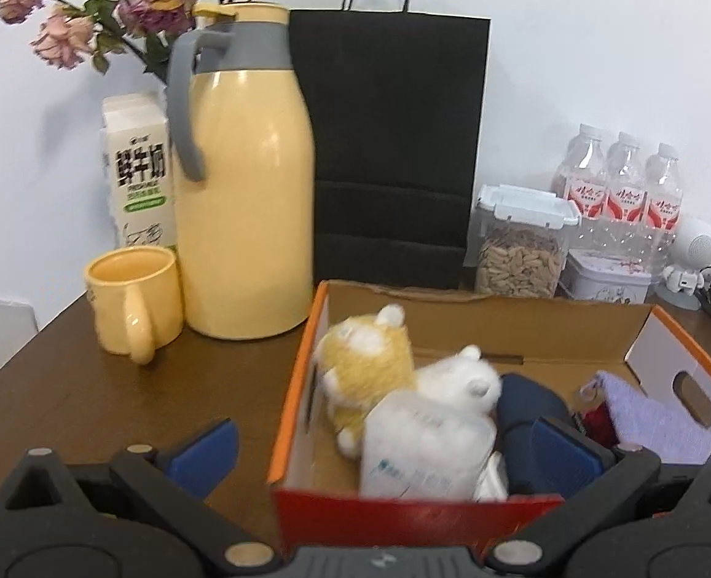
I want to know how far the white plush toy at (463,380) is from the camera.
The white plush toy at (463,380) is at a depth of 29.5cm.

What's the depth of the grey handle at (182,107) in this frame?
The distance between the camera and the grey handle at (182,107) comes out to 31.8cm.

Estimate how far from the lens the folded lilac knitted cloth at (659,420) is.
The folded lilac knitted cloth at (659,420) is at a depth of 26.4cm.

